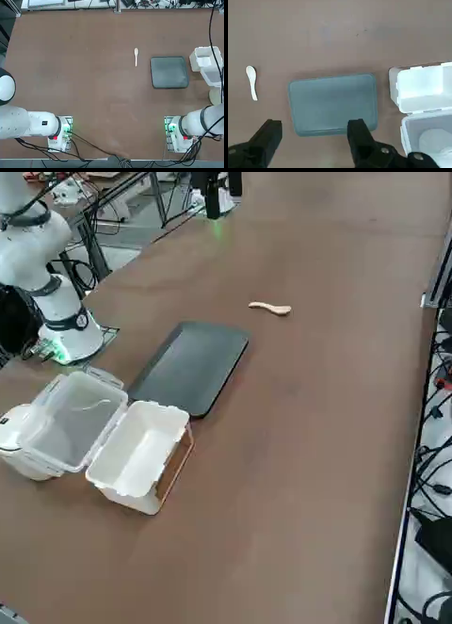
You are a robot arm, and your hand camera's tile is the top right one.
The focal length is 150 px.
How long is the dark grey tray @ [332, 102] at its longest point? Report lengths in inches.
14 in

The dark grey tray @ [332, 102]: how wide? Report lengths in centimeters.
25 cm

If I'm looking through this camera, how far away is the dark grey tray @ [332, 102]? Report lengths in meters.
0.63 m

